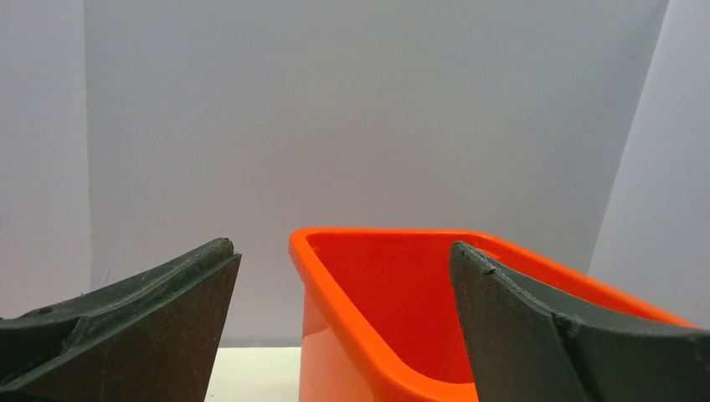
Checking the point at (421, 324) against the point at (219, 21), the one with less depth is the point at (421, 324).
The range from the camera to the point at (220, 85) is 0.66 meters.
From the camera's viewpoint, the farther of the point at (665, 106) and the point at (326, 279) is the point at (665, 106).
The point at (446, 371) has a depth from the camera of 0.53 meters.
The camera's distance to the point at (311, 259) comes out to 0.34 meters.
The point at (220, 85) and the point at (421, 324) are 0.54 meters apart.
